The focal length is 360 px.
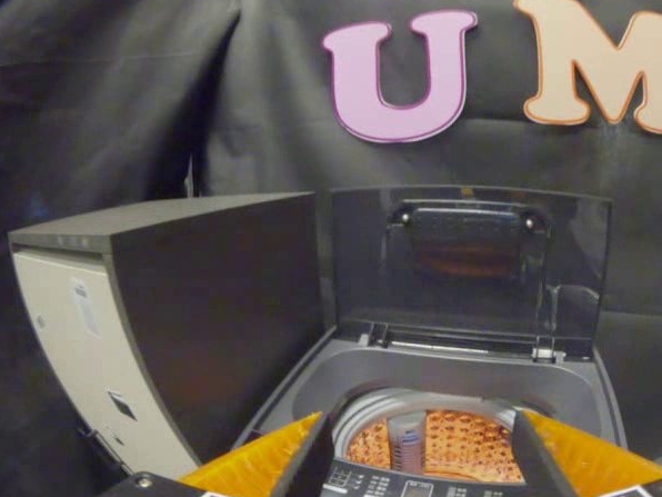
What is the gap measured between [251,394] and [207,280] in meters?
0.151

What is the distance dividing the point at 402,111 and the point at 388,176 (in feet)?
0.461

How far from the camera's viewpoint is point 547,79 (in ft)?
1.488

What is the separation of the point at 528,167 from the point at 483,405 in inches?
17.15

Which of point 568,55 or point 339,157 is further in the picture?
point 339,157

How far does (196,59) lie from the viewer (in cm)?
69.5

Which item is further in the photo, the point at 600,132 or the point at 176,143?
the point at 176,143

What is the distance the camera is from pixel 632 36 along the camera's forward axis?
1.145ft

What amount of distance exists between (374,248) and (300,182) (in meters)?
0.360

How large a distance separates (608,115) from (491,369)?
496 mm

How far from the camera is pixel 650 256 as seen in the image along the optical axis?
1.466ft

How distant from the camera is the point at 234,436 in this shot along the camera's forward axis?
0.315m

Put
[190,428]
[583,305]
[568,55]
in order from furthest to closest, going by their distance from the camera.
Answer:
[568,55]
[583,305]
[190,428]

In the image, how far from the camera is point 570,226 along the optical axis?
34.2 centimetres

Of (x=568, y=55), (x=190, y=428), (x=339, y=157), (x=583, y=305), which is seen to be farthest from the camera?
(x=339, y=157)

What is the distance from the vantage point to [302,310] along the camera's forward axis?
46.2cm

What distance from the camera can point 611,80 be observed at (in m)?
0.398

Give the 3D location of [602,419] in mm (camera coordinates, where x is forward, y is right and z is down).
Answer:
(233, 243, 186)

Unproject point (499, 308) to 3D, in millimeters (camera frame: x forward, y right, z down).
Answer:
(403, 203, 84)

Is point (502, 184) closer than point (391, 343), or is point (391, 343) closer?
point (391, 343)

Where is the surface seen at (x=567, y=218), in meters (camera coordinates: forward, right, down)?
(0.342, 0.258, -0.044)

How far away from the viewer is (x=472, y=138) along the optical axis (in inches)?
21.94

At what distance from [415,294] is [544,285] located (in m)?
0.162
